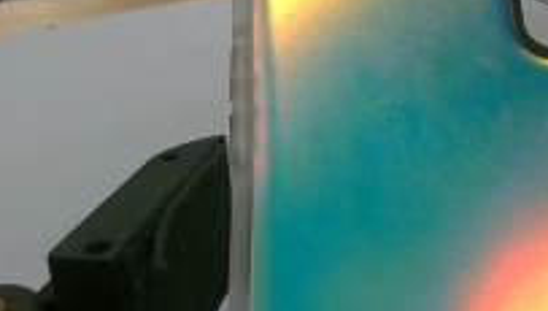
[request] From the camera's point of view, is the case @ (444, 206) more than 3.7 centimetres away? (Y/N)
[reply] Y
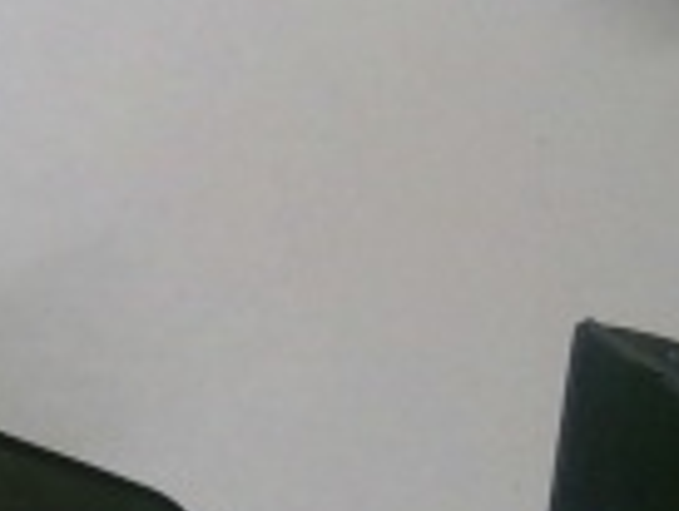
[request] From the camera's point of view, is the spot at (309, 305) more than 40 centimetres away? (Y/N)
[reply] N
